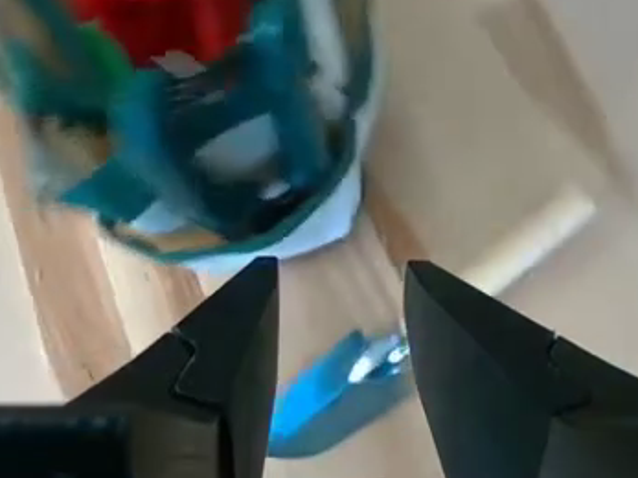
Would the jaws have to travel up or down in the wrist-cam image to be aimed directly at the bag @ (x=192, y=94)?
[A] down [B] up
B
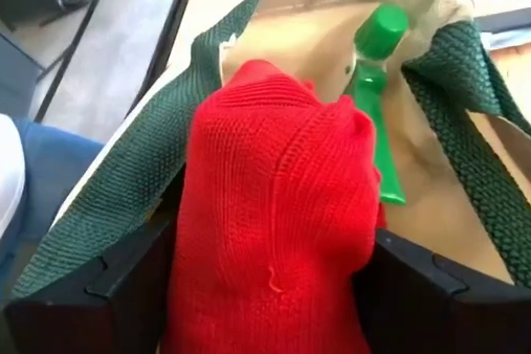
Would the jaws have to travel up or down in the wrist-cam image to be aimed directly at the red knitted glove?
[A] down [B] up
B
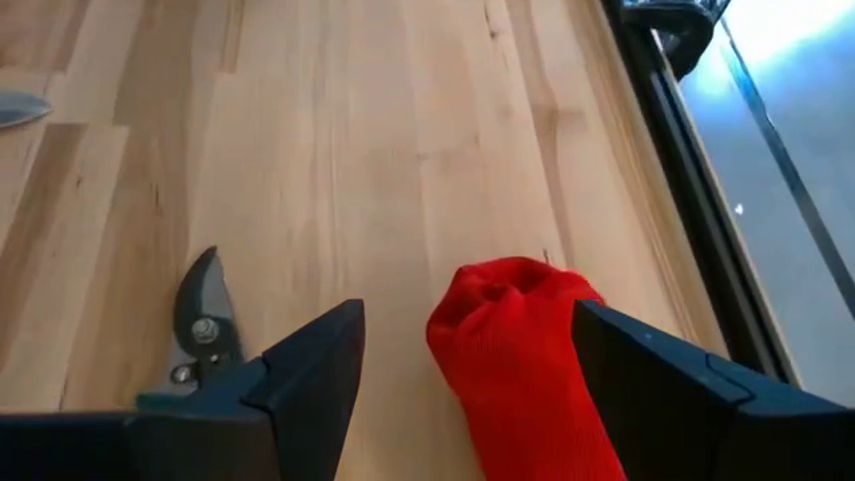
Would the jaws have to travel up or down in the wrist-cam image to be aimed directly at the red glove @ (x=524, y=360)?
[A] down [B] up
A
